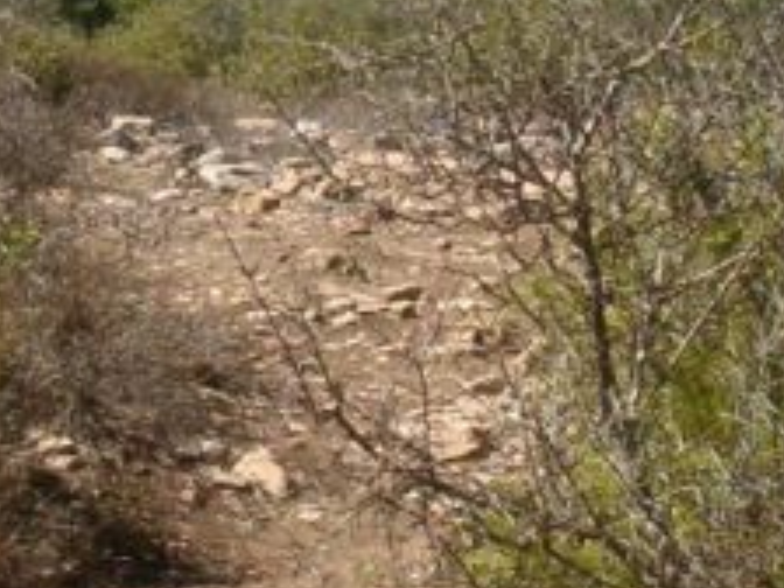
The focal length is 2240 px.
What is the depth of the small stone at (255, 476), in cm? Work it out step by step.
Edge pixels: (229, 477), (288, 477)
Actual size ≈ 18.5 cm
Size in pixels = 288 − 229 = 59 px
Depth = focal length × actual size / size in pixels = 2240 × 18.5 / 59 = 702.4 cm
